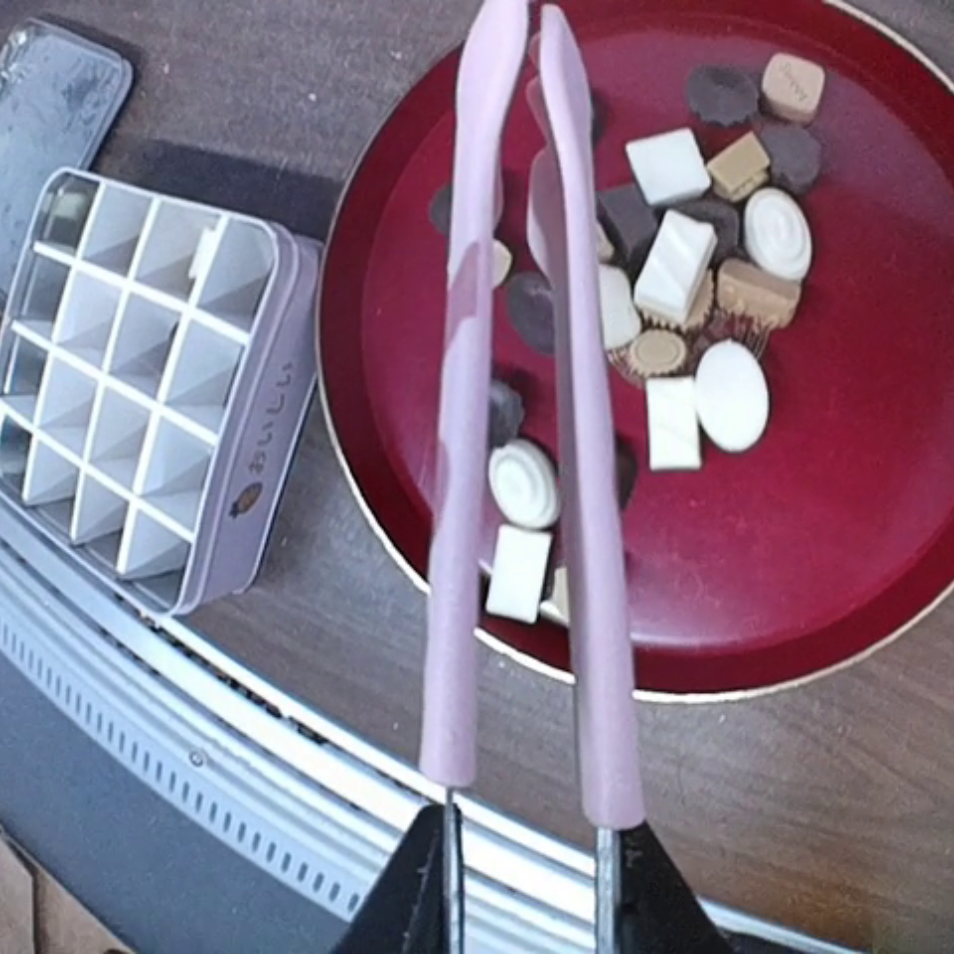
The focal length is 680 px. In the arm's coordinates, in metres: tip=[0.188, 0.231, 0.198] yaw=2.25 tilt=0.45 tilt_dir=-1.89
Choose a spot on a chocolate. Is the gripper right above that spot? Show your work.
Chocolate: at (722, 94)
Where the gripper would land: (641, 585)
Error right in the picture ≈ 0.042 m
Error up in the picture ≈ 0.196 m
Picture right, in the arm's axes = (cos(yaw), sin(yaw)) = (cos(2.25), sin(2.25)) = (-0.628, 0.778)
Picture up, in the arm's axes = (-sin(yaw), cos(yaw)) = (-0.778, -0.628)
Move = error right · picture right + error up · picture up = 0.042 · (-0.628, 0.778) + 0.196 · (-0.778, -0.628) = (-0.179, -0.090) m
New position = tip + move = (0.188, 0.231) + (-0.179, -0.090) = (0.009, 0.141) m
Distance to move = √((-0.179)² + (-0.090)²) = 0.200 m
Lined up (within 0.02 m)? 0.200 ≥ 0.02, so no
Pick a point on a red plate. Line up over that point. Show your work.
Red plate: at (784, 557)
Where the gripper would land: (641, 585)
Error right in the picture ≈ 0.059 m
Error up in the picture ≈ 0.011 m
Picture right, in the arm's axes = (cos(yaw), sin(yaw)) = (cos(2.25), sin(2.25)) = (-0.628, 0.778)
Picture up, in the arm's axes = (-sin(yaw), cos(yaw)) = (-0.778, -0.628)
Move = error right · picture right + error up · picture up = 0.059 · (-0.628, 0.778) + 0.011 · (-0.778, -0.628) = (-0.046, 0.039) m
New position = tip + move = (0.188, 0.231) + (-0.046, 0.039) = (0.142, 0.270) m
Distance to move = √((-0.046)² + 0.039²) = 0.060 m
Lined up already (within 0.02 m)? 0.060 ≥ 0.02, so no
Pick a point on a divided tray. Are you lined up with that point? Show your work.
Divided tray: at (136, 279)
Where the gripper would land: (641, 585)
Error right in the picture ≈ -0.218 m
Error up in the picture ≈ 0.140 m
Picture right, in the arm's axes = (cos(yaw), sin(yaw)) = (cos(2.25), sin(2.25)) = (-0.628, 0.778)
Picture up, in the arm's axes = (-sin(yaw), cos(yaw)) = (-0.778, -0.628)
Move = error right · picture right + error up · picture up = -0.218 · (-0.628, 0.778) + 0.140 · (-0.778, -0.628) = (0.028, -0.258) m
New position = tip + move = (0.188, 0.231) + (0.028, -0.258) = (0.216, -0.027) m
Distance to move = √(0.028² + (-0.258)²) = 0.260 m
Lined up (within 0.02 m)? 0.260 ≥ 0.02, so no
